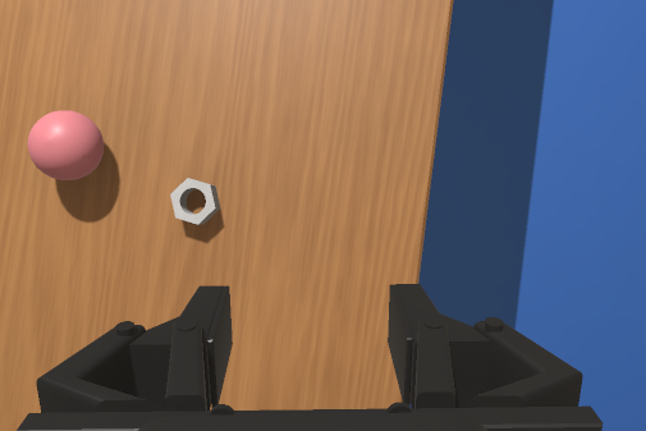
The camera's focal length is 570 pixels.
Question: How far should you strafe to line up with the spot at pixel [276, 390]? Write numbers in words.
Answer: left: two centimetres

Question: Homework: given the wrist camera view, must the robot's hand move up or down to point directly at the ball at [65, 145]?
Answer: up

Question: how much left or right till im lined up with the nut at [182, 201]
Write numbers in words.
Answer: left: eight centimetres

Question: How far is the ball at [65, 145] laterally from where the fingertips are? Write numbers in words.
Answer: left: fourteen centimetres

Question: State the gripper-frame displacement from the fingertips to the spot at pixel [298, 145]. Write numbers in words.
Answer: left: one centimetre, up: one centimetre and forward: twenty centimetres

Question: right of the claw: the spot at pixel [175, 229]? True or false?
Answer: false

